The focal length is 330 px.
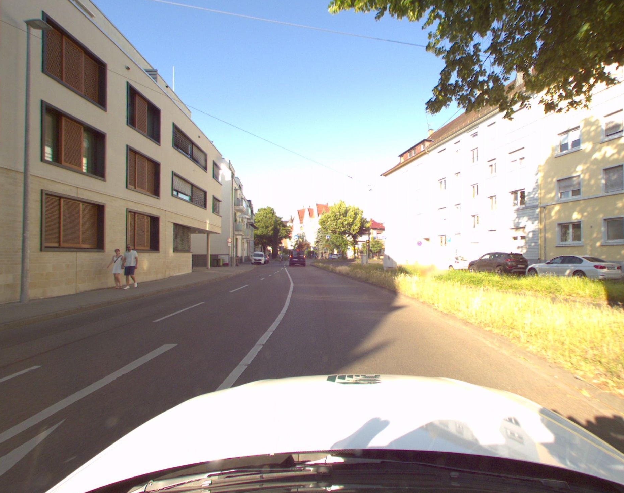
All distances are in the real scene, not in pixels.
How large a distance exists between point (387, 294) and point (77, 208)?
1250cm

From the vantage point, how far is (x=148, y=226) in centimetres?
1917

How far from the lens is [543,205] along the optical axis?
20.9 meters

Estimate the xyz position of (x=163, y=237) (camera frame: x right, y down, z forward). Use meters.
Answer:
(-8.43, -0.49, 20.16)

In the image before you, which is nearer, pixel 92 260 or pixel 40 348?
pixel 40 348

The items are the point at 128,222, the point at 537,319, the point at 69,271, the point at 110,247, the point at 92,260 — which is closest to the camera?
the point at 537,319

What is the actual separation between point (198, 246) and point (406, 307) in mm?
33718

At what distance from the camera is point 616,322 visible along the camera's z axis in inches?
171

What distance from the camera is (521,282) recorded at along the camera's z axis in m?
12.0

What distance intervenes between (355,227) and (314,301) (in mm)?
54435

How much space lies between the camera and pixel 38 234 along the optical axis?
12093mm

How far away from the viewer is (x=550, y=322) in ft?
16.5

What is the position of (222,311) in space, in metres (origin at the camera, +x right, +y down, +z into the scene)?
(-2.44, 1.80, 9.48)

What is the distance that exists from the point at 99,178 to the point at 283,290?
29.7 ft

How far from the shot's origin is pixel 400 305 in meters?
8.88

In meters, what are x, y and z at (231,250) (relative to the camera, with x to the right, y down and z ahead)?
(-8.72, 0.50, 37.90)

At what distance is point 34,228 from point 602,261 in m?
23.2

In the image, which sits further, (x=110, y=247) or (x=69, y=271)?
(x=110, y=247)

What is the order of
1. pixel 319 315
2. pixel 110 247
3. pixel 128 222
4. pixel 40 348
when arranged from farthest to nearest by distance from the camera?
pixel 128 222 → pixel 110 247 → pixel 319 315 → pixel 40 348

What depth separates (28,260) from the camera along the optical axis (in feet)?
37.2

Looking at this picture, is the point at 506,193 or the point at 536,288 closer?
the point at 536,288

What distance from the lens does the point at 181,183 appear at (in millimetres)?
23090

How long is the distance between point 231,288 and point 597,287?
47.7 feet
